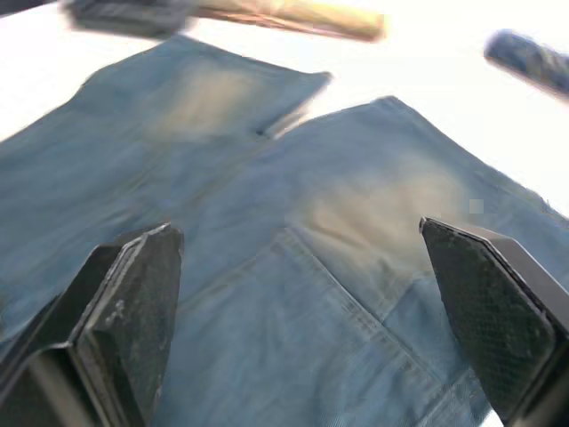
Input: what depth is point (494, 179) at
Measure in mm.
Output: 286 millimetres
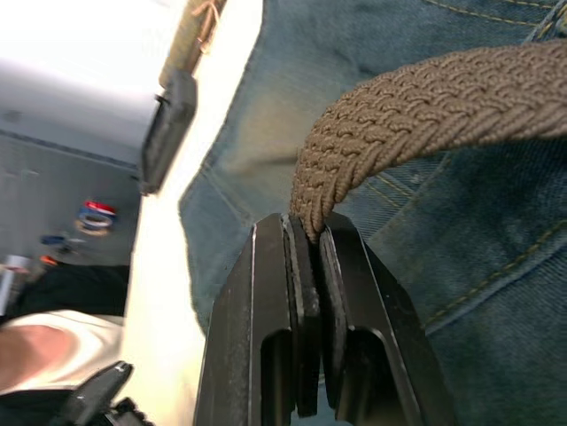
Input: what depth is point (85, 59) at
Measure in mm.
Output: 774 millimetres
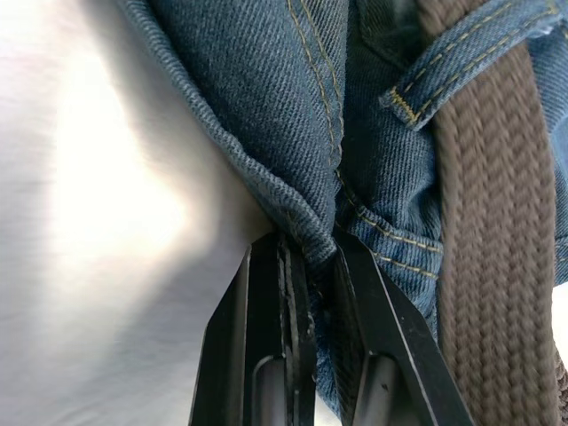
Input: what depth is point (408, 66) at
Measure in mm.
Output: 89 millimetres
